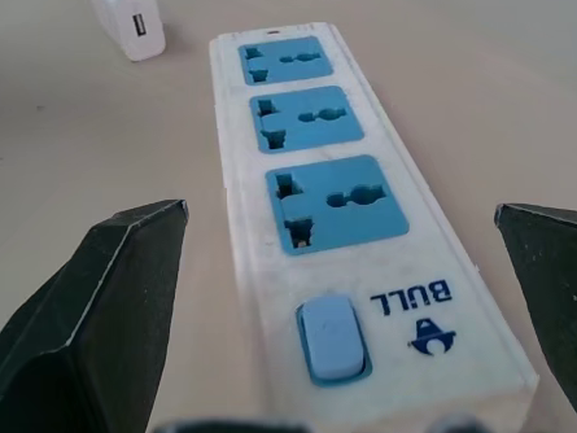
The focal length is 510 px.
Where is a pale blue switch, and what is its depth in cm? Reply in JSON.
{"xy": [331, 336], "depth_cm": 10.1}
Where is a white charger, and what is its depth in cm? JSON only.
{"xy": [123, 4], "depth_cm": 25.6}
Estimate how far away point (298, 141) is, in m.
0.157
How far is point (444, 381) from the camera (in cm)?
9.9
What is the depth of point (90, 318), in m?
0.061
